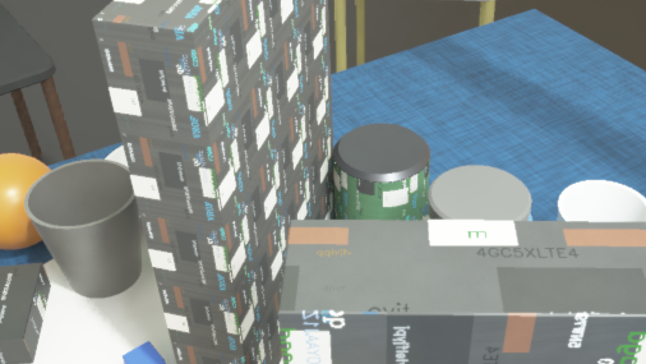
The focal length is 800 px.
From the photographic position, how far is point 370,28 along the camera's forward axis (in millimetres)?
2797

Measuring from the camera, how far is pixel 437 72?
0.901 m

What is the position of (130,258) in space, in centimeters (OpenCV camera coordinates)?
(-15.1, 6.0, 63.2)

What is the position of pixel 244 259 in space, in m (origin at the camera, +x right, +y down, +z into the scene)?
(-0.046, 0.046, 0.473)

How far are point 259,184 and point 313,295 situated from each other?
15.4 cm

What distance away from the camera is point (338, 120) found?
831 mm

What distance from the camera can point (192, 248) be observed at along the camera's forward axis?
1.480 ft

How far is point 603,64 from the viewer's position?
2.960ft

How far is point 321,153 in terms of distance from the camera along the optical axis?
0.601 metres

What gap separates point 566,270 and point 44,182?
0.434 metres

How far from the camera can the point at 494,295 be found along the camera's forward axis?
332mm

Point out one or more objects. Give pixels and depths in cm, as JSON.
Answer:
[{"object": "cup", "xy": [92, 247], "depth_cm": 59.7}]

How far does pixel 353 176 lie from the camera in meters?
0.584
